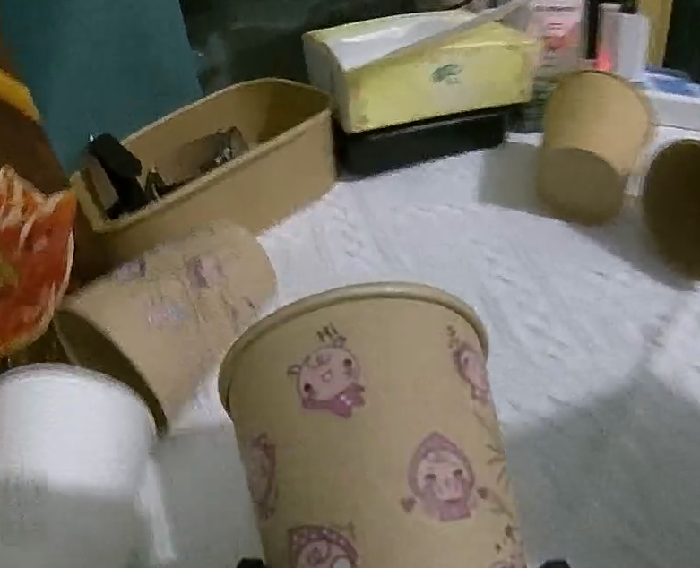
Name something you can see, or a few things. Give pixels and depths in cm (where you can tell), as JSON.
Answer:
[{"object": "yellow tissue box", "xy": [434, 70], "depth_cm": 31.0}, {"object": "patterned paper cup", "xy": [380, 482], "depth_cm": 9.6}, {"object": "brown paper tray", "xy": [228, 155]}, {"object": "white textured table", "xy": [631, 374], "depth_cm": 21.2}, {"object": "white paper cup", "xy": [62, 482], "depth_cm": 15.6}]

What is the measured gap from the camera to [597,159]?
0.257 m

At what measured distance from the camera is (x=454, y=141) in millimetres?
350

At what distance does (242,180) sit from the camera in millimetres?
296

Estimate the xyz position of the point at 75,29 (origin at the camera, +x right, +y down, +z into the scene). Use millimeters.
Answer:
(-159, -160, 272)

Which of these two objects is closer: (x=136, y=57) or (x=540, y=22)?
(x=136, y=57)

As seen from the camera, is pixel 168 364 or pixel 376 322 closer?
pixel 376 322

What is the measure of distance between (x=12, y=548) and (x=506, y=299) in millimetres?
231

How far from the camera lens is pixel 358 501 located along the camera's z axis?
0.312 feet

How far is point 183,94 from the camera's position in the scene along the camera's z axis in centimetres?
36.4

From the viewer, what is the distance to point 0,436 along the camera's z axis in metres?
0.163

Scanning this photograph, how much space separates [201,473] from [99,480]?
0.173ft

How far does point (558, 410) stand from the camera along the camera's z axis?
0.671 feet

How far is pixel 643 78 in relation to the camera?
38.1 cm

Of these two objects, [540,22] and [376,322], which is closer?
[376,322]

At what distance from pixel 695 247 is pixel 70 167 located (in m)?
0.364

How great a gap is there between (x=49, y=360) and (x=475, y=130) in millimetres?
282

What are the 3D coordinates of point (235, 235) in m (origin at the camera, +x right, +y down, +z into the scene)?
(-0.051, -0.023, 0.245)
